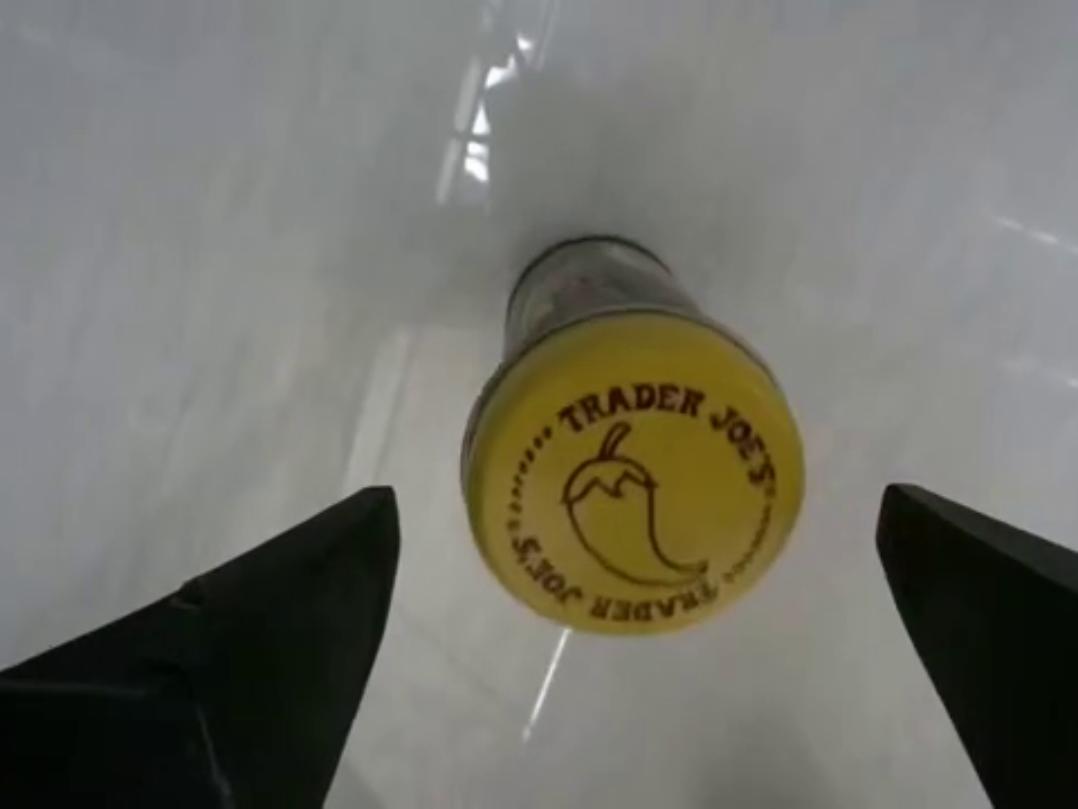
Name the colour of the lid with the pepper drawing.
The lid is yellow.
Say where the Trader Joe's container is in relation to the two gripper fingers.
The Trader Joe's container is between the two gripper fingers, on a shiny surface.
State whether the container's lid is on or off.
On, closed
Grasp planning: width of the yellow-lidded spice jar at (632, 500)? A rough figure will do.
5cm
